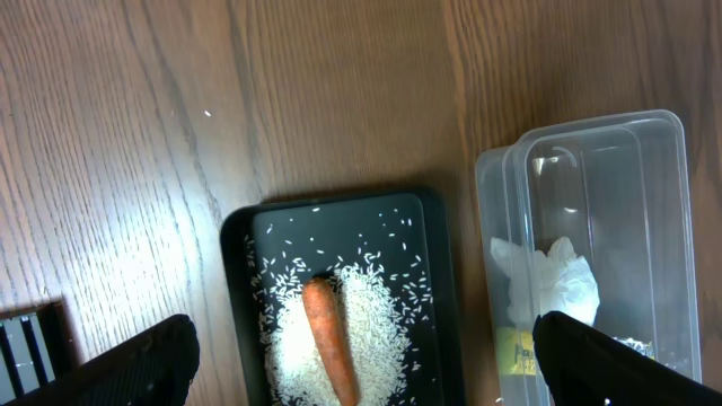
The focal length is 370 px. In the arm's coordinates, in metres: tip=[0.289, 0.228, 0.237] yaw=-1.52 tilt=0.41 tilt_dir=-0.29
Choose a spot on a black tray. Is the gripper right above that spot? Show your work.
Black tray: at (344, 218)
Going straight down, the gripper lands at: (324, 220)
Offset right in the image ≈ 0.019 m
Offset up in the image ≈ 0.001 m
Image right, in the arm's axes = (cos(yaw), sin(yaw)) = (cos(-1.52), sin(-1.52)) = (0.051, -0.999)
Image up, in the arm's axes = (-sin(yaw), cos(yaw)) = (0.999, 0.051)
Move = offset right × image right + offset up × image up = 0.019 × (0.051, -0.999) + 0.001 × (0.999, 0.051) = (0.002, -0.019) m
Target = tip + move = (0.289, 0.228) + (0.002, -0.019) = (0.291, 0.209) m
Distance to move = √(0.002² + (-0.019)²) = 0.019 m
Lined up (within 0.02 m)? 0.019 < 0.02, so yes
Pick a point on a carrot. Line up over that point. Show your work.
Carrot: at (319, 302)
Going straight down, the gripper lands at: (324, 220)
Offset right in the image ≈ -0.005 m
Offset up in the image ≈ -0.070 m
Image right, in the arm's axes = (cos(yaw), sin(yaw)) = (cos(-1.52), sin(-1.52)) = (0.051, -0.999)
Image up, in the arm's axes = (-sin(yaw), cos(yaw)) = (0.999, 0.051)
Move = offset right × image right + offset up × image up = -0.005 × (0.051, -0.999) + (-0.070) × (0.999, 0.051) = (-0.070, 0.001) m
Target = tip + move = (0.289, 0.228) + (-0.070, 0.001) = (0.219, 0.229) m
Distance to move = √((-0.070)² + 0.001²) = 0.070 m
Lined up before moving (within 0.02 m)? 0.070 ≥ 0.02, so no
